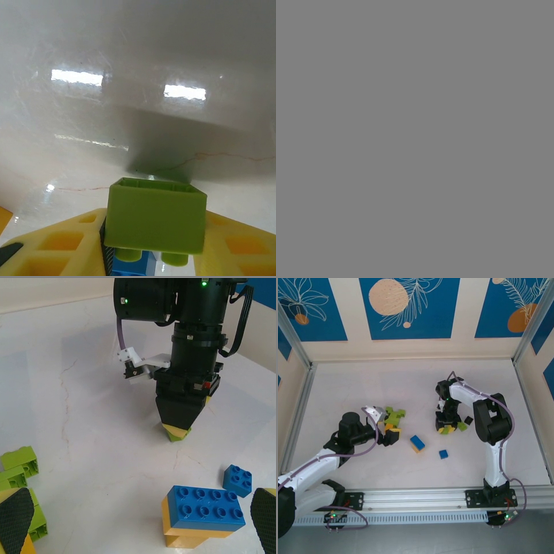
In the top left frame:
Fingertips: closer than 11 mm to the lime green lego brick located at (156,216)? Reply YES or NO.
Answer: NO
